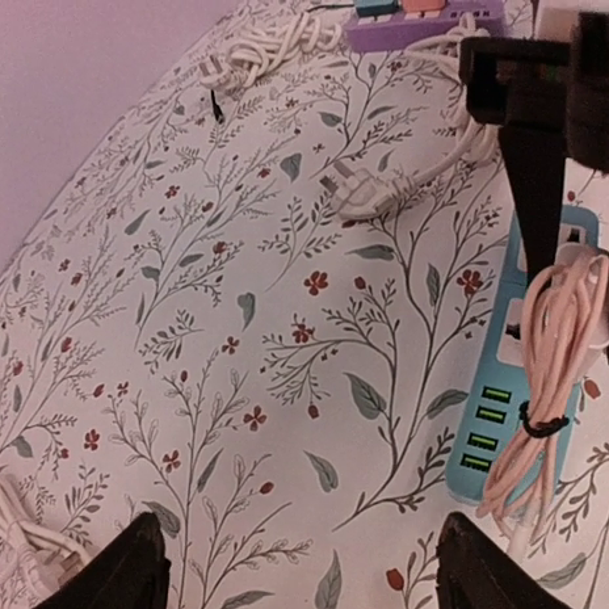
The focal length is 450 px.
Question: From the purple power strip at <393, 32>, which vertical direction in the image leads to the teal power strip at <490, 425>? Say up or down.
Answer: down

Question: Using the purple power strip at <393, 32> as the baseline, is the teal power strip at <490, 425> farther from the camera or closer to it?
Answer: closer

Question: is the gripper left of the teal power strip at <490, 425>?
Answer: yes

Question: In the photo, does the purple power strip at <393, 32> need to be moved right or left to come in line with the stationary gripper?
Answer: left

